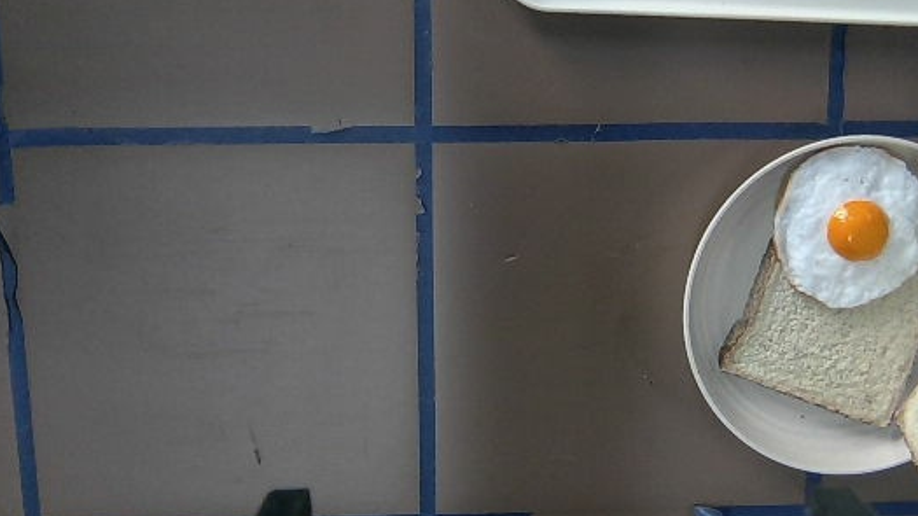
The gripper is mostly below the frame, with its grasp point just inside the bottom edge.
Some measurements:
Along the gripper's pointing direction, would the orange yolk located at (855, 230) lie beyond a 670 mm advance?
Nope.

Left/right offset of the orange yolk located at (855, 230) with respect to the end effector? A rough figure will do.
19 cm right.

